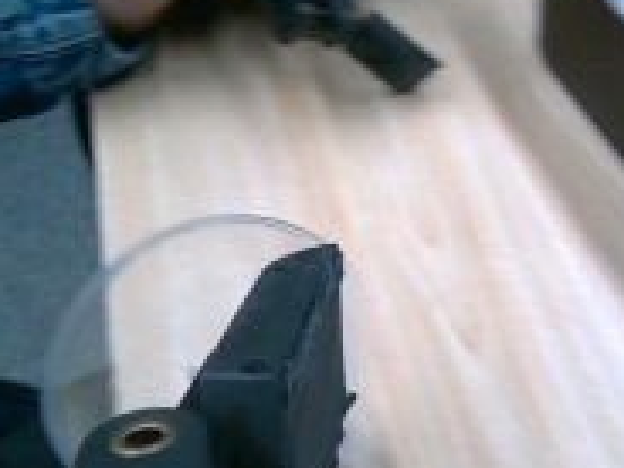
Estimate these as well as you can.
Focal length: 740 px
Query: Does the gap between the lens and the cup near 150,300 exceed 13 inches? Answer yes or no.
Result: No
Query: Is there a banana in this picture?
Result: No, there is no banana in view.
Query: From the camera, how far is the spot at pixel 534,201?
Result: 11 inches
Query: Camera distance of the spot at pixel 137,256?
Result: 7 inches
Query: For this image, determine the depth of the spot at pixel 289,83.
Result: 14 inches
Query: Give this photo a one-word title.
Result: Gripper
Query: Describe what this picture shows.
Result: A black gripper finger and a clear, round-rimmed object are seen over a light wooden surface, with another dark device and a bit of blue denim at the top.
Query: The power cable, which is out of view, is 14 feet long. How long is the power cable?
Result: 14 feet
